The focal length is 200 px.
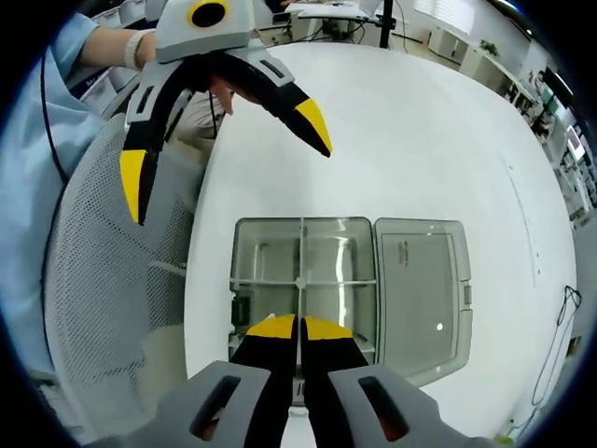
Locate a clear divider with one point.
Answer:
(300,253)

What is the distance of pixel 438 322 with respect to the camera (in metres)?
0.139

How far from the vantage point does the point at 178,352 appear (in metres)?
0.187

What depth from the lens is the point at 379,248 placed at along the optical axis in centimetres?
16.0

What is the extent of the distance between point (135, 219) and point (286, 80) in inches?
5.80

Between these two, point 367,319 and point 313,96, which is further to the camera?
point 313,96

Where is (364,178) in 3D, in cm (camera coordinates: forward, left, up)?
(22.1, -7.7, 5.9)

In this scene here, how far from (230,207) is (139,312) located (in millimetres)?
182

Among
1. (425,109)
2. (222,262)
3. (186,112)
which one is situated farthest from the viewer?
(186,112)

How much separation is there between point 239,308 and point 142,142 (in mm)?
142

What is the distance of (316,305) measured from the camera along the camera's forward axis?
17.7cm

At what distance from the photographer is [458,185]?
211 millimetres

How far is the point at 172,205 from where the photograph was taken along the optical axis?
214 millimetres

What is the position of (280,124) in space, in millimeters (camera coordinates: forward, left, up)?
(262, 28, 153)

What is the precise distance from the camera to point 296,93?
127 millimetres

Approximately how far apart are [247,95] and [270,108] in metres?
0.033

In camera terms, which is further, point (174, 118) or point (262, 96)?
point (174, 118)

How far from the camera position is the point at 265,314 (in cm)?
17.8
